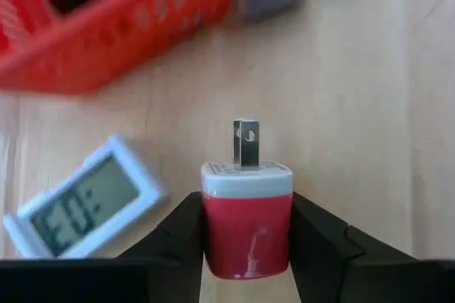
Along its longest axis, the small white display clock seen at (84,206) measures 0.062 meters.
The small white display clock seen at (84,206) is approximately 0.032 meters in width.
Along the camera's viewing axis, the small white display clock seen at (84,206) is 0.114 meters out.
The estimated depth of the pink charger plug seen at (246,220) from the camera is 0.082 meters.
